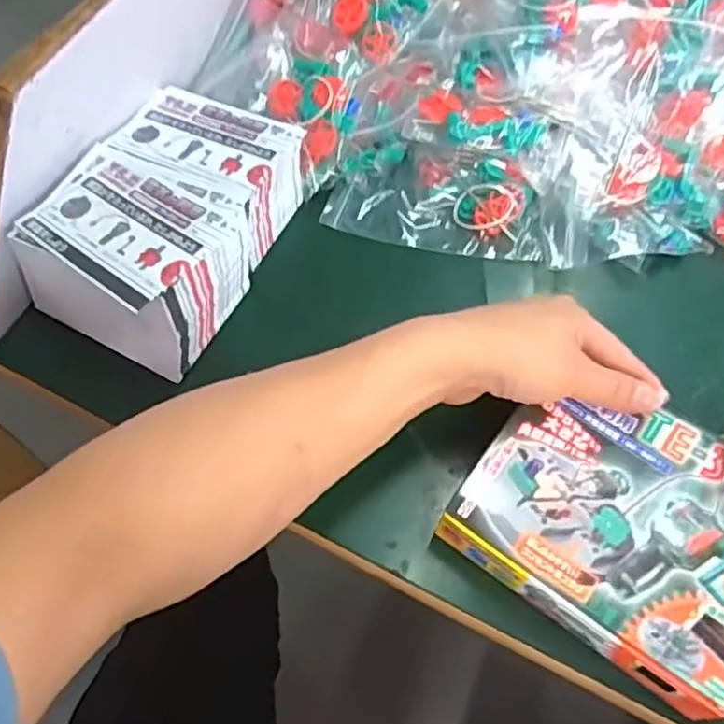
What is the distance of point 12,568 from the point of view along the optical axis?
0.24 metres

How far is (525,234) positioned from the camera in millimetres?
528

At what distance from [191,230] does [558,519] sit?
0.28m

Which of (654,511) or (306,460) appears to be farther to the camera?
(654,511)

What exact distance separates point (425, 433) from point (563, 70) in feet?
1.01

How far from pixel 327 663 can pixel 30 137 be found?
3.118 ft

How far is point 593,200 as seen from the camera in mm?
527

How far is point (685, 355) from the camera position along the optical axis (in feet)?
1.60

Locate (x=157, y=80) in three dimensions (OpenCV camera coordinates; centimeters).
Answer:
(-16.0, -21.9, 53.9)

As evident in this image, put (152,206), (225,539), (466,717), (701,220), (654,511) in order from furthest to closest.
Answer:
(466,717) > (701,220) > (152,206) > (654,511) > (225,539)

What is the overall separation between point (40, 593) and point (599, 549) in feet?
0.92

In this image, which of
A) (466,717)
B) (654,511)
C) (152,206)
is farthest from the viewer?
(466,717)

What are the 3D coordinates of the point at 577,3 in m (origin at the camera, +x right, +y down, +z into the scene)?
(0.170, -0.282, 0.561)

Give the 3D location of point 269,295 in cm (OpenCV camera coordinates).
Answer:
(-6.9, -4.9, 50.8)

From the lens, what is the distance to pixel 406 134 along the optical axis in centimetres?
54.1

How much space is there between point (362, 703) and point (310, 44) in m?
0.98

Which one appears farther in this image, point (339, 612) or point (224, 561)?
point (339, 612)

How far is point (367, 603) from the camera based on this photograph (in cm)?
114.2

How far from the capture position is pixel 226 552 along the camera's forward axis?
326 mm

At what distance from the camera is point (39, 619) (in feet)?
0.81

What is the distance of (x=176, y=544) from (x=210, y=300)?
196 mm

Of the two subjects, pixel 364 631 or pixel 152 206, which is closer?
pixel 152 206

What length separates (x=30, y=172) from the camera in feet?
1.48
